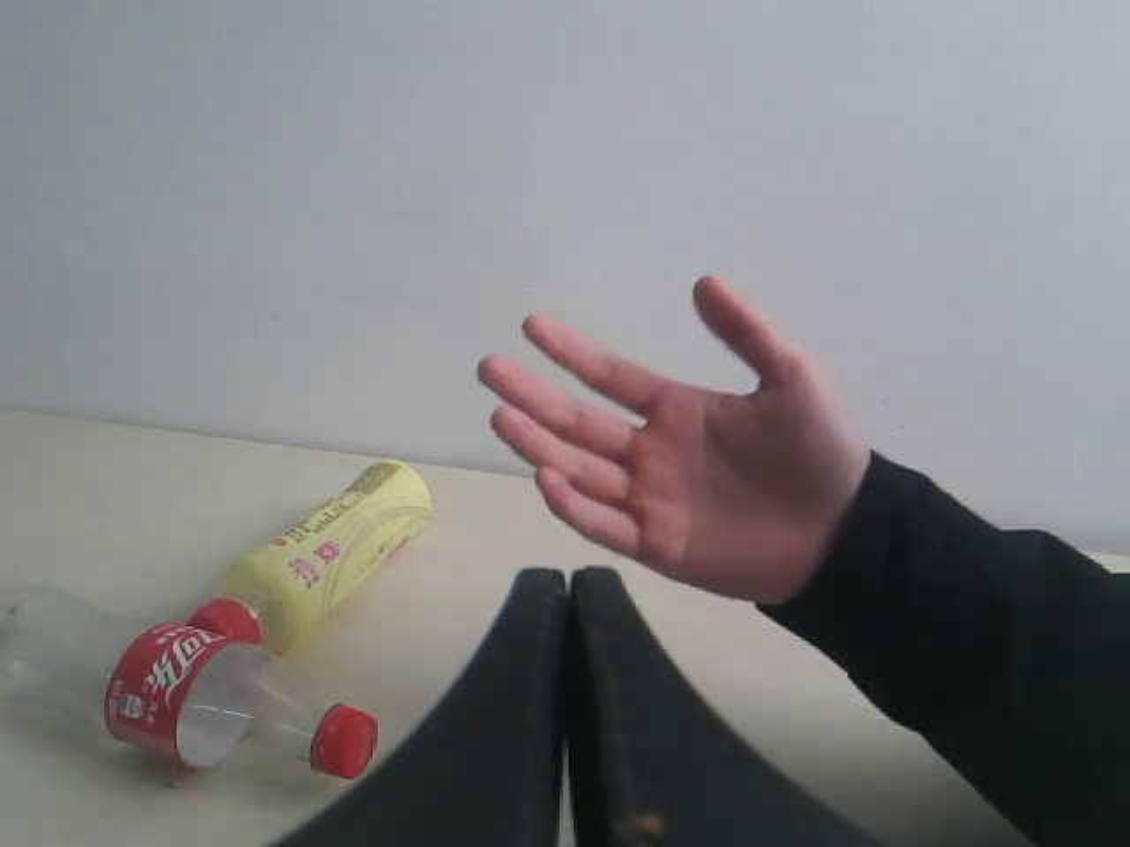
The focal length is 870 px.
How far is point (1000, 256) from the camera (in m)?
0.62
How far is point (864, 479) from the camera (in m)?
0.32
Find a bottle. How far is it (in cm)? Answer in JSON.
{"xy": [279, 590], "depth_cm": 51.5}
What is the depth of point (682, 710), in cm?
8.1
